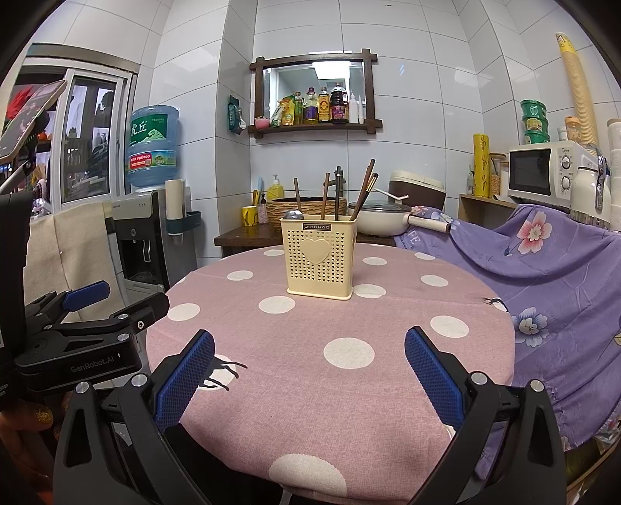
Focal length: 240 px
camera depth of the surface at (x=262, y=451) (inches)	6.5
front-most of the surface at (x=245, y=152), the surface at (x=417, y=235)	surface at (x=417, y=235)
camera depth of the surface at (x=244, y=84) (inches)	43.6
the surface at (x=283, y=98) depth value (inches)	44.9
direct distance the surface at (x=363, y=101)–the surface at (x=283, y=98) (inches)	18.4
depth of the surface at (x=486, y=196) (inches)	39.5
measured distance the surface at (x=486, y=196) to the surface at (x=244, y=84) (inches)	60.4
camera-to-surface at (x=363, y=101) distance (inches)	44.3
